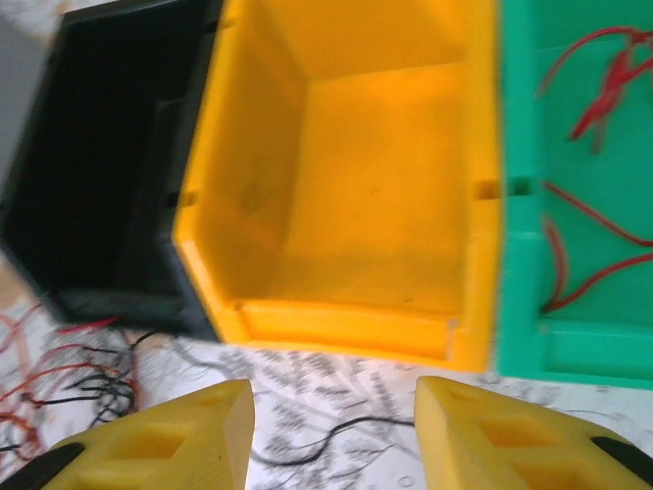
Q: how far away is the yellow bin at pixel x=378, y=194 from the black bin at pixel x=92, y=194
Give it in centimeters. Leave out the unit.
A: 17.6
Q: distance point x=254, y=162 and point x=275, y=454
Give it in centimeters. Leave out the unit.
A: 14.8
Q: Find the distance between point x=52, y=111 and the camera. Give it in centimeters. Leave out the unit.
A: 22.2
Q: Taking 34 cm as the threshold, is the black bin at pixel x=92, y=194 beyond it from the camera? Yes or no?
A: no
